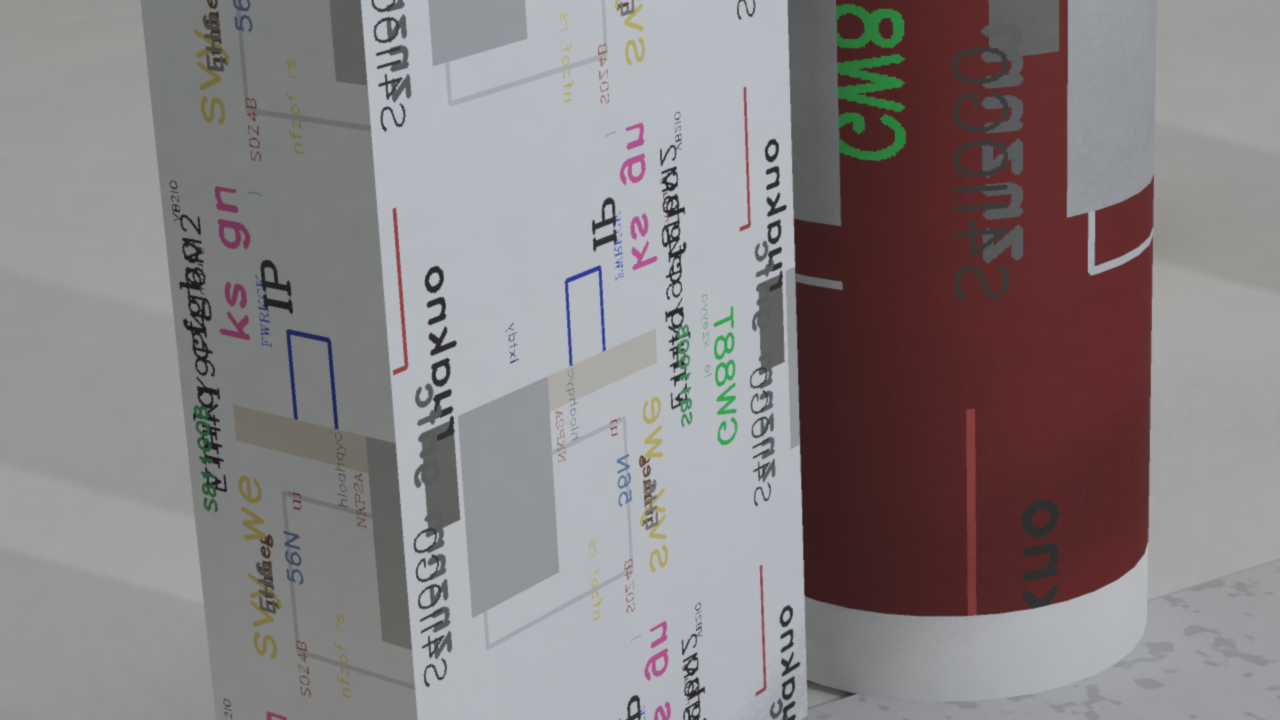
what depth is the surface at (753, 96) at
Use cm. 37.5 centimeters
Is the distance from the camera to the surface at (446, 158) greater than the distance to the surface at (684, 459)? No
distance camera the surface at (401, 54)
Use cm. 31.6 centimeters
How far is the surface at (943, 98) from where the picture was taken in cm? 40.4 centimeters
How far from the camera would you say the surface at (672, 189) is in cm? 36.3 centimeters
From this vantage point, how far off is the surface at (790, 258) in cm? 38.8 centimeters
